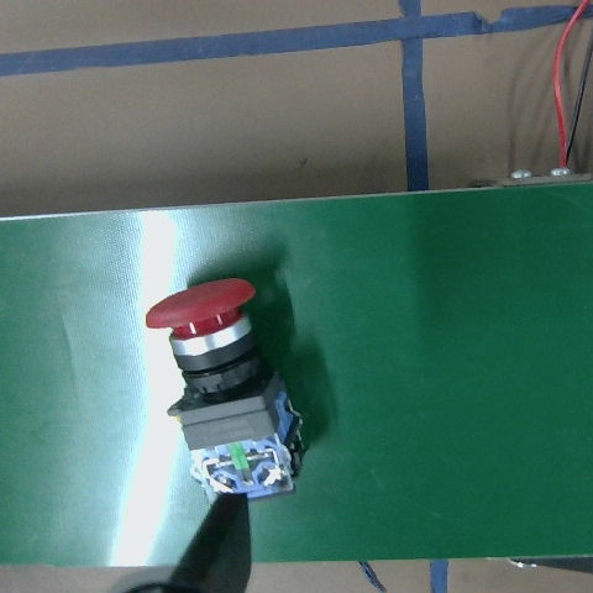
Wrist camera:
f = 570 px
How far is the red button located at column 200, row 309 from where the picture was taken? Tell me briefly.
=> Around 196 millimeters.
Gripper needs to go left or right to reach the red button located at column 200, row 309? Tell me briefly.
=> left
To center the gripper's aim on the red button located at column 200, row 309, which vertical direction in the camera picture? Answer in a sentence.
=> Camera frame says up.
